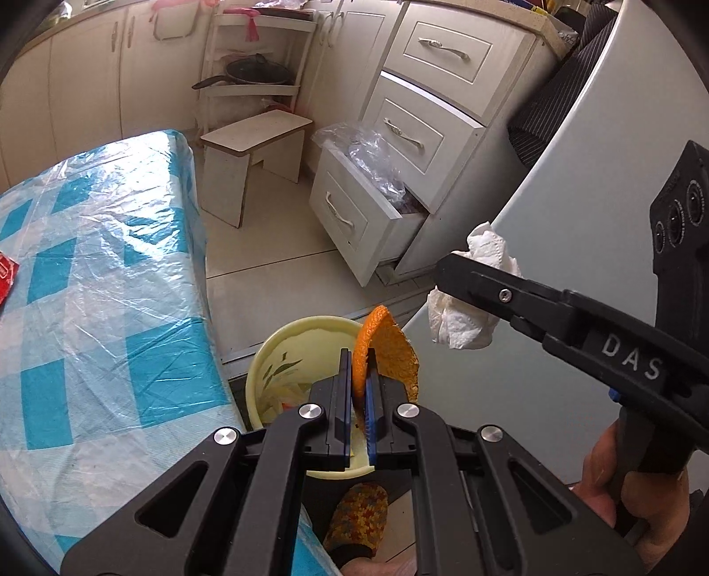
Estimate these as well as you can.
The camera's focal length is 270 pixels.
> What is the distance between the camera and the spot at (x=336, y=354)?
43.1 centimeters
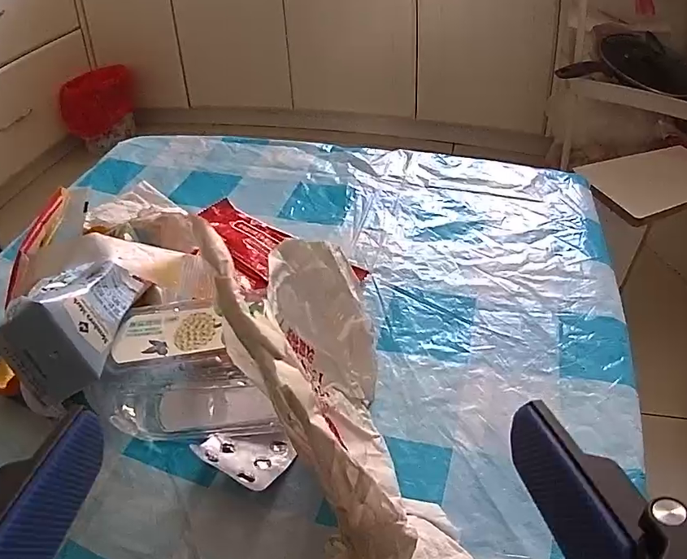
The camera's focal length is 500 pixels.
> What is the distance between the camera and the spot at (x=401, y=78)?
129.9 centimeters
